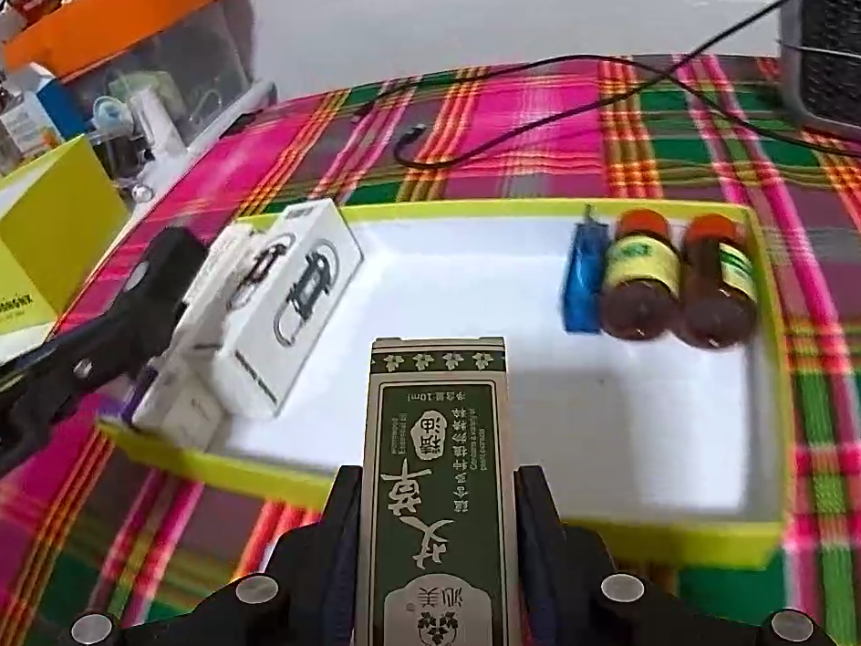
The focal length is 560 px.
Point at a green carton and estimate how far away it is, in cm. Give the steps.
Pixel: (438, 512)
Edge pixels: (361, 503), (512, 503)
Size in the image = 512 - 361 = 151 px
Physical size: about 2.9 cm
Depth = focal length * physical size / size in the image = 560 * 2.9 / 151 = 10.8 cm
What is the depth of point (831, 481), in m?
0.162
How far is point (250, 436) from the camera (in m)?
0.240
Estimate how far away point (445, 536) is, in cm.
10.2
